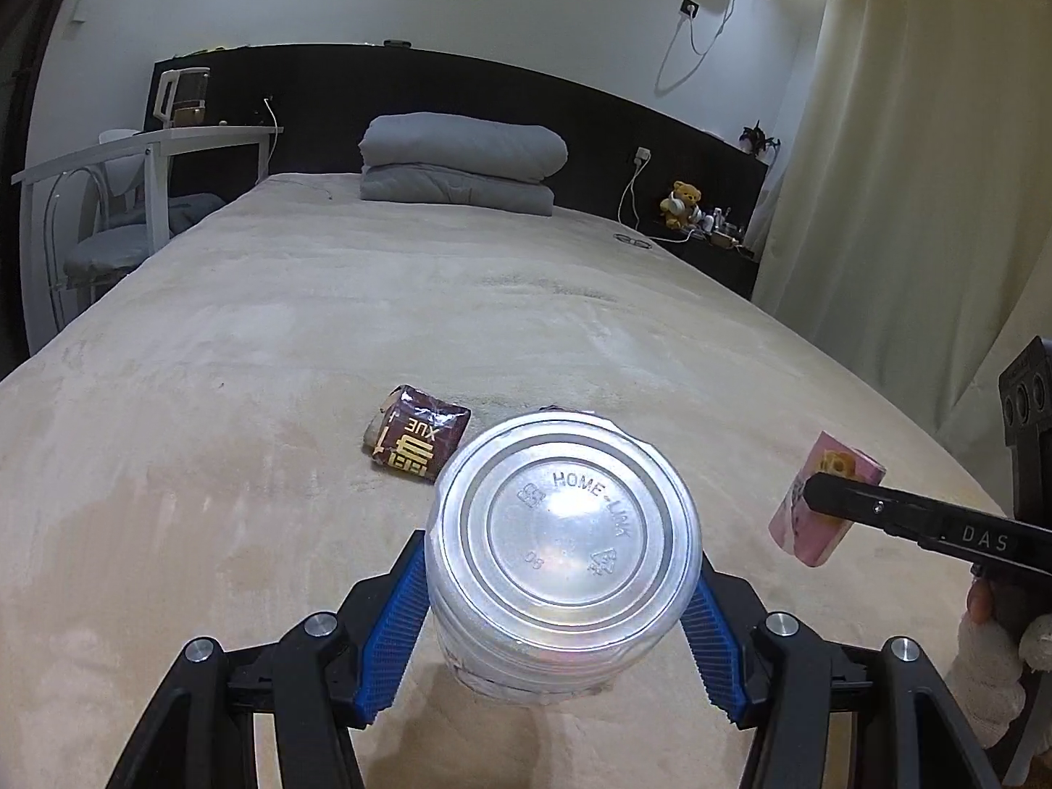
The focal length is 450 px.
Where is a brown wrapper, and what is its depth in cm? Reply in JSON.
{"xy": [418, 441], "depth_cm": 28.3}
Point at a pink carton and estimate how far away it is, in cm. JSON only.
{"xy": [813, 536], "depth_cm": 18.9}
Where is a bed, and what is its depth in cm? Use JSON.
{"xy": [261, 350], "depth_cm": 33.5}
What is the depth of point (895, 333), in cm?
121.5
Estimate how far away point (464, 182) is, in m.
1.25
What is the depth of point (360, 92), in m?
1.26
